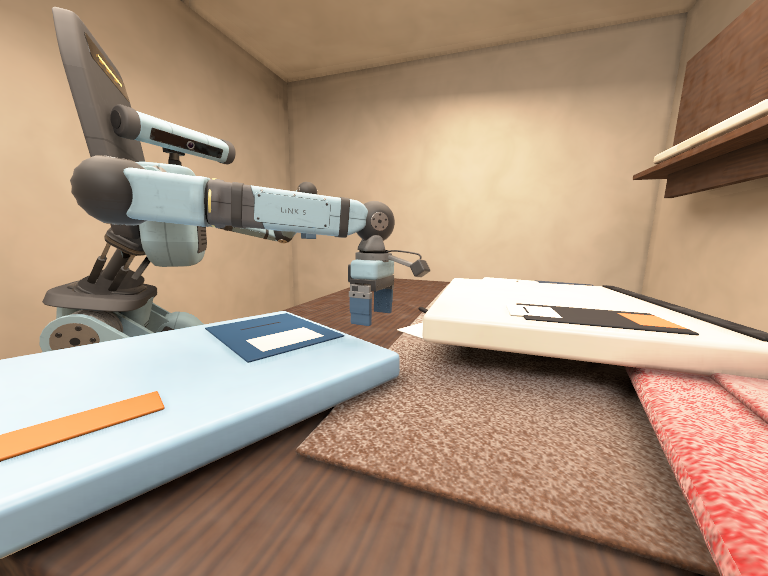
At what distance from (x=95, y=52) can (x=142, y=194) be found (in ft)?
2.63

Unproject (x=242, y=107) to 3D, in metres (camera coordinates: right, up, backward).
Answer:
(-1.175, 1.499, -2.485)

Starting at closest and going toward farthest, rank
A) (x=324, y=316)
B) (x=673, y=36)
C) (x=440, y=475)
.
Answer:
(x=440, y=475) < (x=324, y=316) < (x=673, y=36)

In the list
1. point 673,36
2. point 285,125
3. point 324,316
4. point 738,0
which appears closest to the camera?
point 324,316

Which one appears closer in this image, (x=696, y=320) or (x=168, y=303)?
(x=696, y=320)

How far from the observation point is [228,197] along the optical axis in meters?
0.46

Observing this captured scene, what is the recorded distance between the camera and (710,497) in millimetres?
186

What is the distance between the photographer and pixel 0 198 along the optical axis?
129.8 centimetres

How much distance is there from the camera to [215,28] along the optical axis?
7.225 feet

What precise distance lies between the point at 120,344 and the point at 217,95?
2.45 metres

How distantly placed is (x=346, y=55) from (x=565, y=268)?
2.53 meters

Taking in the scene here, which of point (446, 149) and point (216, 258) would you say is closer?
point (216, 258)

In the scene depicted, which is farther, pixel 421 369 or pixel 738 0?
pixel 738 0

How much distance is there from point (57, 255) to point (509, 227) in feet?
9.47

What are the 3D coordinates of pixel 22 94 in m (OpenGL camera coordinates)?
(-1.615, 0.864, -1.337)

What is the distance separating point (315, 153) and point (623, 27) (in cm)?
256.6

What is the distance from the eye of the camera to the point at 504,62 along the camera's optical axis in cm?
234.7

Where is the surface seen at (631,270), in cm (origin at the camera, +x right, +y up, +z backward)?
(188.7, 13.3, -228.2)

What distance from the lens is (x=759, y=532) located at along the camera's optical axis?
15.7 centimetres

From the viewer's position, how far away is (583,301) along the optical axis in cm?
65.5

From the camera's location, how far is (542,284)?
0.93 metres

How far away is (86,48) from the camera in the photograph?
781 millimetres

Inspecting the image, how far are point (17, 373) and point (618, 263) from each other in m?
3.00
